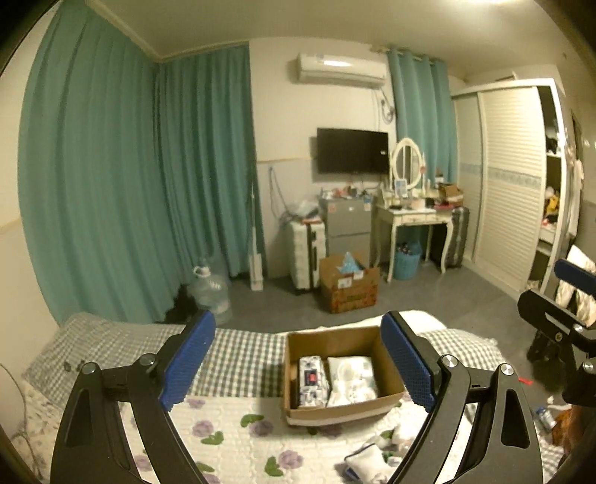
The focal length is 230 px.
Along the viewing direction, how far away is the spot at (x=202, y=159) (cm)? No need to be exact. around 184 centimeters
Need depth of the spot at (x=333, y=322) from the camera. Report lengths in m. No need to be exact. around 1.59 meters
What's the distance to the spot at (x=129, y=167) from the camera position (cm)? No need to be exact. around 123 centimeters
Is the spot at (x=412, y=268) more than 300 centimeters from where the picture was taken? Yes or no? no
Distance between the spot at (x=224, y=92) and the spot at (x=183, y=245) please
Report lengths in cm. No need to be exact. around 152 centimeters
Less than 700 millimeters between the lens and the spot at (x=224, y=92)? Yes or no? no
